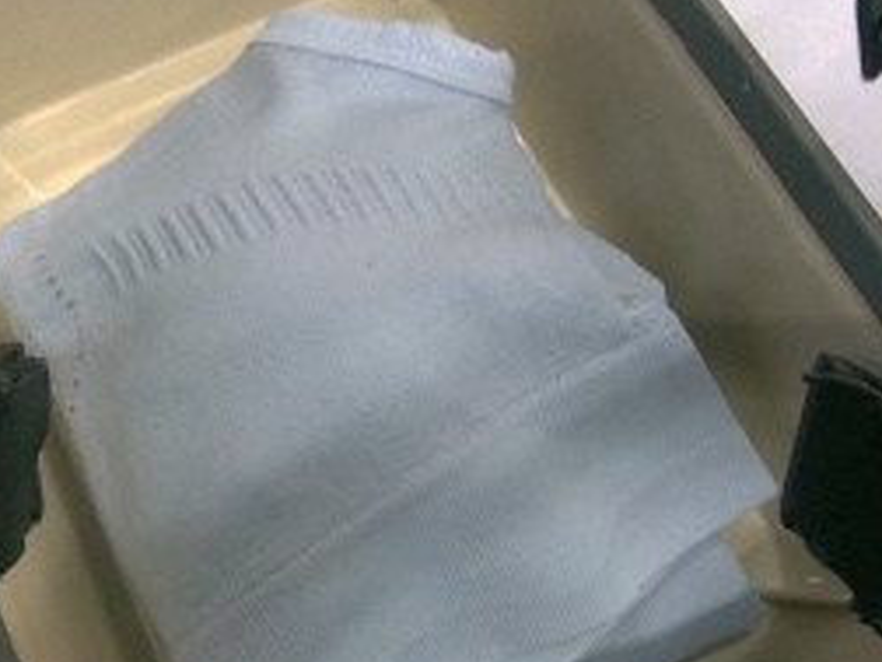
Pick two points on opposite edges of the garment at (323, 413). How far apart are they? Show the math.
Real span ≈ 14.5 cm
Edge pixels: (103, 521), (631, 263)
Span in pixels = √((631 − 103)² + (521 − 263)²) = 588 px
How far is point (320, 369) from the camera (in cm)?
16.6
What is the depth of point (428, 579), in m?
0.172
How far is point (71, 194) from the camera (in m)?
0.197
